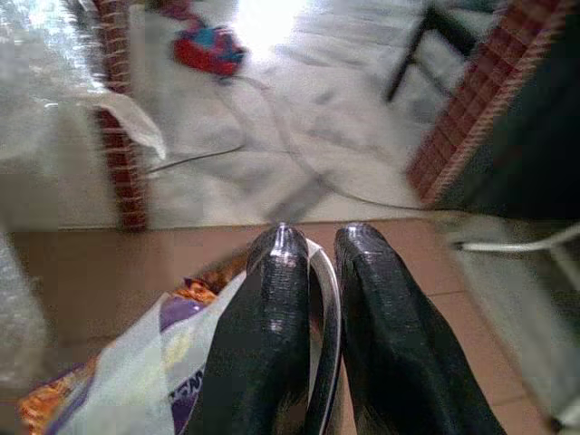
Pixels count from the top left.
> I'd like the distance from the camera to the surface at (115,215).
88.0 cm
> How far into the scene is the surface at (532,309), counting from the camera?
102.7 cm
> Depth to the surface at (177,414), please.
12.6 cm
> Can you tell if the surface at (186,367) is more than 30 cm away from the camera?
no
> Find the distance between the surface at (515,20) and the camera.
87.0 cm
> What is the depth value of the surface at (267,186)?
109.3 cm
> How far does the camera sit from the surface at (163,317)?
16.2 cm
